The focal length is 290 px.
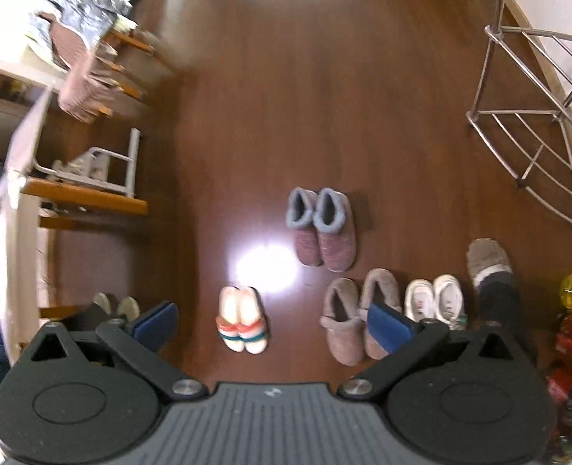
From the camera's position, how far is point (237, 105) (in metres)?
1.129

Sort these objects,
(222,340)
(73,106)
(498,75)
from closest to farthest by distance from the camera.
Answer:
(498,75)
(222,340)
(73,106)

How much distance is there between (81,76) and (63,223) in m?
1.047

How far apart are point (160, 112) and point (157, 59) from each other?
0.468 m

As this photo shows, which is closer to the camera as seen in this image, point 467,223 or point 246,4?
point 467,223

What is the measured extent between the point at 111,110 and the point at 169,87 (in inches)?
22.94

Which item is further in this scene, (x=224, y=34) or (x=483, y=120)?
(x=224, y=34)

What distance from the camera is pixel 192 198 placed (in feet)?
3.892

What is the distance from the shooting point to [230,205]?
3.604 ft

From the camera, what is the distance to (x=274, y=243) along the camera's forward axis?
1.008m

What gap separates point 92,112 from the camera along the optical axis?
1.456 metres

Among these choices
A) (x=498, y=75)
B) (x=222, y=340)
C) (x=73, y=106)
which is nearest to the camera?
(x=498, y=75)

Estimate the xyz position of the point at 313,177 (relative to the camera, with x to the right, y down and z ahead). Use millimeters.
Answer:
(93, -187, 967)

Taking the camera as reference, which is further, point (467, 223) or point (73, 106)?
point (73, 106)

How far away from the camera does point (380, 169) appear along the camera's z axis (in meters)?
0.875

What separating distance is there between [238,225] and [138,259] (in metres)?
0.630

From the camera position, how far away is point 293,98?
1.021m

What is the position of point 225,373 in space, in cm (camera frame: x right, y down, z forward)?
(-24.2, 56.6, 105.7)

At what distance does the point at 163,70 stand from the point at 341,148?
1194 mm

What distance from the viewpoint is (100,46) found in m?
1.114

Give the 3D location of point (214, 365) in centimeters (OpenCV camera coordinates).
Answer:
(-29.0, 54.6, 108.1)

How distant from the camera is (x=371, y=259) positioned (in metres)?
0.868

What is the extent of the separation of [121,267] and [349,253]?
1.200 m
